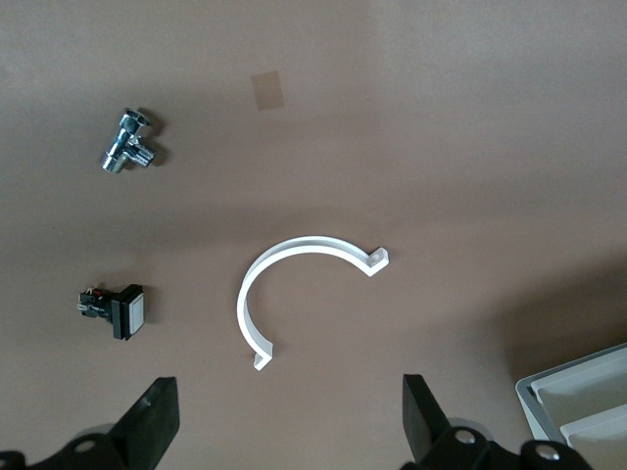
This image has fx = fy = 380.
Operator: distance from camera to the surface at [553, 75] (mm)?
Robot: 332 millimeters
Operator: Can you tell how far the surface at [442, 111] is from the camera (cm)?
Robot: 34.1 centimeters
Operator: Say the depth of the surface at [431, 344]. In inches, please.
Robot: 17.8 inches
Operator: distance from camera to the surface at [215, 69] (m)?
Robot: 0.318 meters
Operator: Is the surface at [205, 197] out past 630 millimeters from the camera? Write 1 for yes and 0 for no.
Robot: 0
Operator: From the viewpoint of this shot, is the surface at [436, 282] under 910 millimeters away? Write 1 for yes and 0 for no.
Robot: 1
